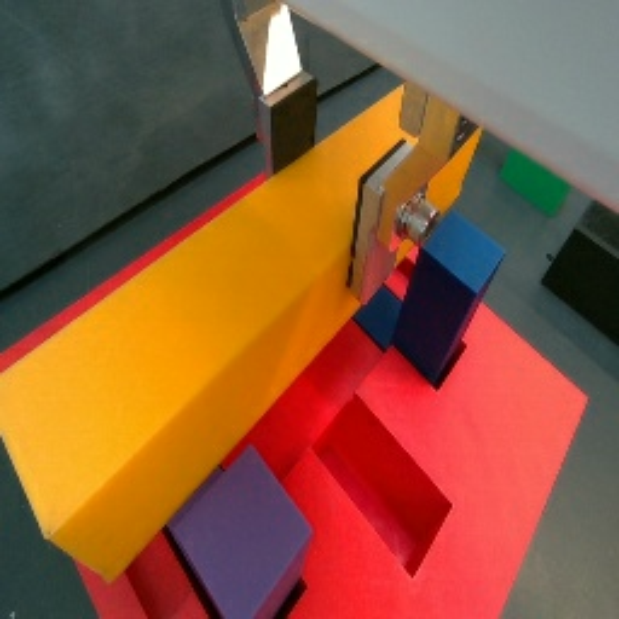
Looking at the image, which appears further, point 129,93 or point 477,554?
point 129,93

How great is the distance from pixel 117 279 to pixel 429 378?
7.21 inches

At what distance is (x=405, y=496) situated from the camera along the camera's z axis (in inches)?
8.02

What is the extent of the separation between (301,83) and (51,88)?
251mm

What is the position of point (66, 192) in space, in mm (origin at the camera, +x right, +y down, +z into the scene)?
(-182, -70, 290)

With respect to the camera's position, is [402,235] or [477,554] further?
[477,554]

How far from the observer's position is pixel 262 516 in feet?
0.38

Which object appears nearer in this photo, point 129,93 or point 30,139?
point 30,139

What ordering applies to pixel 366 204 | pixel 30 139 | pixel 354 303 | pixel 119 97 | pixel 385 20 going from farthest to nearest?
1. pixel 119 97
2. pixel 30 139
3. pixel 354 303
4. pixel 366 204
5. pixel 385 20

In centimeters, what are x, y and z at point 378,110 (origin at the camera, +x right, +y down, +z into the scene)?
(3.3, -6.7, 16.6)

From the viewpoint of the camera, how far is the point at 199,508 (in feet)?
0.37

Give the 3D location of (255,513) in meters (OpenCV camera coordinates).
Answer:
(-0.014, 0.046, 0.115)

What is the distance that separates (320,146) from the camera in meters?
0.15

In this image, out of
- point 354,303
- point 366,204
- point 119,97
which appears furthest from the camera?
point 119,97

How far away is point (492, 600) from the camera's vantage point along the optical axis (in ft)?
0.52

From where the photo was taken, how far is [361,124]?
15.9 centimetres

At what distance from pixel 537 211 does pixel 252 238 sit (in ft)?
1.19

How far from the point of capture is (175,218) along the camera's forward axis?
0.33 m

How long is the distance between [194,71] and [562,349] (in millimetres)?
360

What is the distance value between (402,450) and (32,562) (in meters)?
0.20

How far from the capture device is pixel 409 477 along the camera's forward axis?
0.637 feet

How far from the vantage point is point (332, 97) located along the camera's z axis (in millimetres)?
443

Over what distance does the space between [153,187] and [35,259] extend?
0.10 metres
